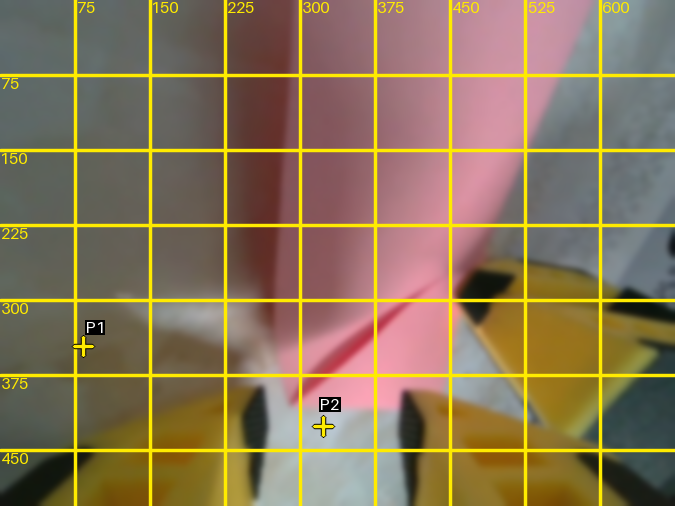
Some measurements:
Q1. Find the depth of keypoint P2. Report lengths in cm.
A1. 13.9 cm.

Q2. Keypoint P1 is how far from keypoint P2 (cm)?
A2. 9.3 cm.

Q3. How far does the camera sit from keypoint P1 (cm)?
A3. 6.4 cm.

